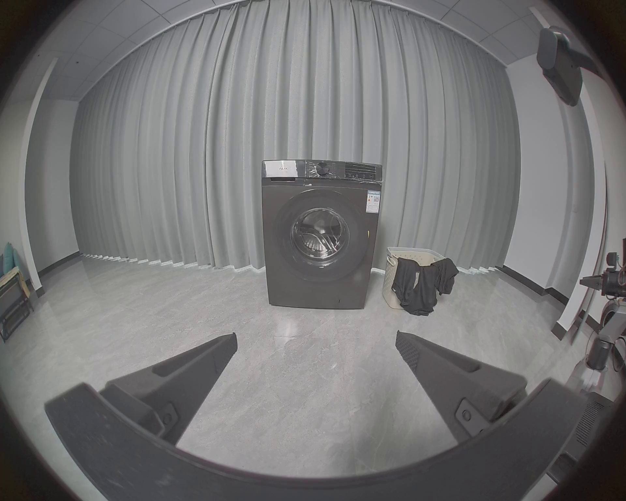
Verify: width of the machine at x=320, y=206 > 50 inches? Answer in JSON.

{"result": false}

